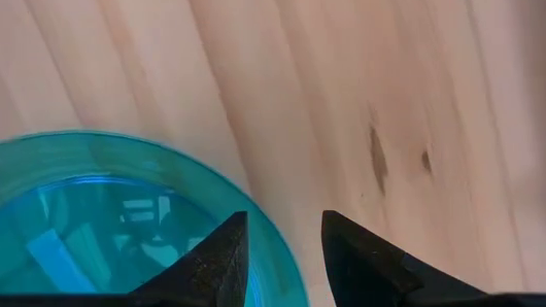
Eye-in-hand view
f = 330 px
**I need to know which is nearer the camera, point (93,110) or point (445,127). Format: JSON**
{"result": "point (93,110)"}

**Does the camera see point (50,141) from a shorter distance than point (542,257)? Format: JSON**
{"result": true}

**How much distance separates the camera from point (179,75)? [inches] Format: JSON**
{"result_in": 4.9}

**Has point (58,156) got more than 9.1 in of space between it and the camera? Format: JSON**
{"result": false}

